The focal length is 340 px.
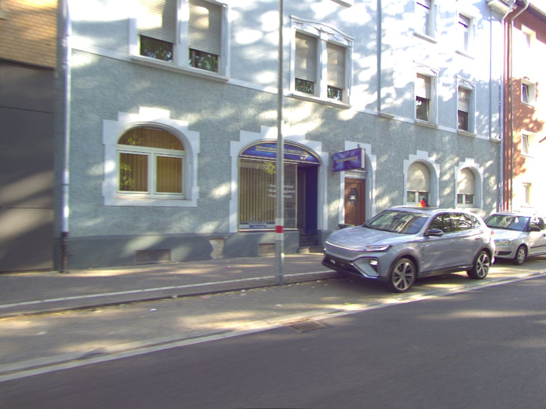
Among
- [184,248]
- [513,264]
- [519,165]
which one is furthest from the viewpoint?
[519,165]

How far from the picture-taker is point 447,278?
7.51 meters

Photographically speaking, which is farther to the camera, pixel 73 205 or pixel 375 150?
pixel 375 150

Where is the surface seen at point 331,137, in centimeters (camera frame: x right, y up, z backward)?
(202, 221, -1153)

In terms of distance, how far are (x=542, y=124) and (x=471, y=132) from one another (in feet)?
24.1

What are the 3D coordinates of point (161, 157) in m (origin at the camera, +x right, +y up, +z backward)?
(-3.11, 1.25, -9.42)

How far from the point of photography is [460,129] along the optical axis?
15.4 metres

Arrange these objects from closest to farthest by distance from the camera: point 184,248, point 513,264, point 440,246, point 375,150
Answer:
point 440,246 → point 184,248 → point 513,264 → point 375,150

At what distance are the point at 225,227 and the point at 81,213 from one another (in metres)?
3.57

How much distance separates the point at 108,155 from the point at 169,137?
1.95 m

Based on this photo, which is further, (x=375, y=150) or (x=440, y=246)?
(x=375, y=150)

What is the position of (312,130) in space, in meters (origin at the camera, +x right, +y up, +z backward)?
(1.29, 2.36, -11.13)

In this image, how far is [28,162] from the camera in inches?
280

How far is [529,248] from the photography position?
10.5 metres

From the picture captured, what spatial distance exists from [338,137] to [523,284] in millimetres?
6742

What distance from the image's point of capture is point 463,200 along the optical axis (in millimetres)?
17985

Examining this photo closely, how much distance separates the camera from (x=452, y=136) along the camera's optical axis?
15.2 metres

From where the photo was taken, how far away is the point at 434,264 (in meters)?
7.05

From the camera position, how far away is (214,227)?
9377 mm

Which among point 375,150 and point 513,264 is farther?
point 375,150

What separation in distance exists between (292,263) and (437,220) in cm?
356

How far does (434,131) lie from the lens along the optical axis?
14.5m

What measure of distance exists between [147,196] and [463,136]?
1426 cm
